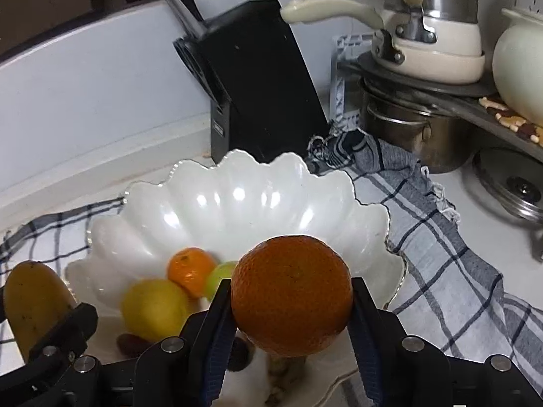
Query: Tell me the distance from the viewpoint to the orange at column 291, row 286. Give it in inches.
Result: That's 3.8 inches.
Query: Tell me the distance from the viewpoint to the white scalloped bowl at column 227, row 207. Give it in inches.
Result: That's 13.4 inches.
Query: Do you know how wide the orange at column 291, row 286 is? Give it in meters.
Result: The orange at column 291, row 286: about 0.041 meters.
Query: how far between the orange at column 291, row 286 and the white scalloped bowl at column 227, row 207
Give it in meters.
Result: The distance is about 0.256 meters.
